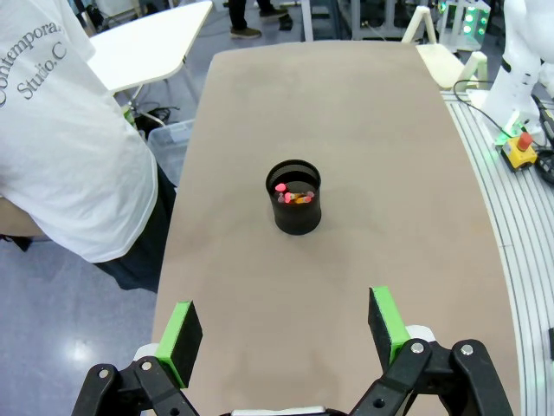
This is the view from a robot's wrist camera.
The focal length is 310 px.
[request] What's the depth to the point at x=275, y=136? Tell me briefly.
[reply] 64.7 centimetres.
[request] From where this photo was taken, how far away is the point at x=358, y=44? Answer in a sentence.
[reply] That's 79.3 centimetres.
[request] what is distance of the point at x=244, y=47 to the camera
Tell me briefly.
[reply] Around 257.0 centimetres.
[request] Now determine: the point at x=157, y=14 or the point at x=273, y=162, which is farther from the camera? Tell me briefly.
[reply] Probably the point at x=157, y=14.
